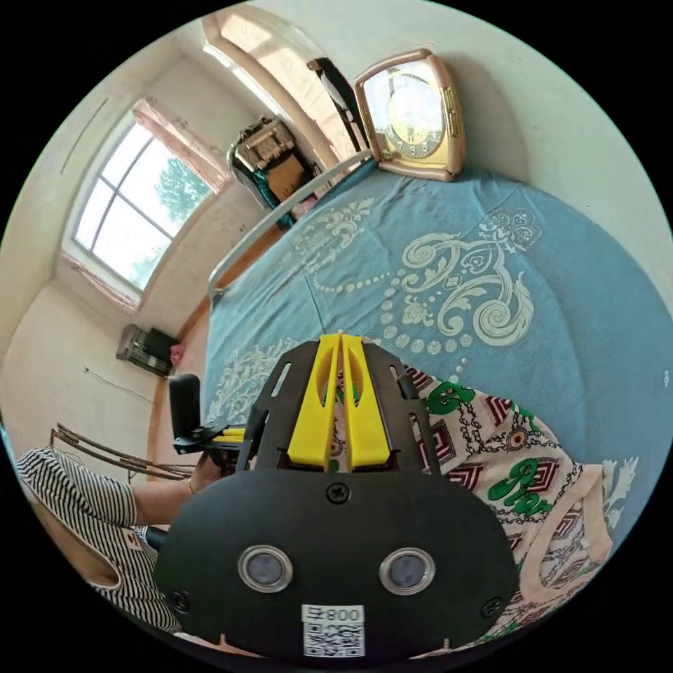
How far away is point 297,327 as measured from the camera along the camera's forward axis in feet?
1.42

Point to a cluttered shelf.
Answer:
[270, 162]

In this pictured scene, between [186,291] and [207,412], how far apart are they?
11.013 feet

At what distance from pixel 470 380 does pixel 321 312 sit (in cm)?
30.4

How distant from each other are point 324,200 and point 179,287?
10.889 feet

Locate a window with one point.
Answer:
(133,211)

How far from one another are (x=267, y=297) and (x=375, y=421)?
22.52 inches

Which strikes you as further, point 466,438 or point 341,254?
point 341,254

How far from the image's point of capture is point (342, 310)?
380mm

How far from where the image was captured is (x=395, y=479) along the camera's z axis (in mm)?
47

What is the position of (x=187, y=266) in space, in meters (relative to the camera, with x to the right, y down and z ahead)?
(-2.441, -1.224, 2.469)

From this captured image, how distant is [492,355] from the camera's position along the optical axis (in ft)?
0.67

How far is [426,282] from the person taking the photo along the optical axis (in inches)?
12.03

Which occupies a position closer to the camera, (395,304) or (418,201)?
(395,304)

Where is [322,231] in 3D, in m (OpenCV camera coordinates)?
(-0.053, -0.359, 0.574)

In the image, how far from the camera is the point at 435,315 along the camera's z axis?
27.4 cm

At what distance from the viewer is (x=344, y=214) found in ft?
1.82

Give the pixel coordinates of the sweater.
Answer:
(512, 456)

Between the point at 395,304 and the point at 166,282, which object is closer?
the point at 395,304

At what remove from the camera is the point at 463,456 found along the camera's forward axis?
17.0cm
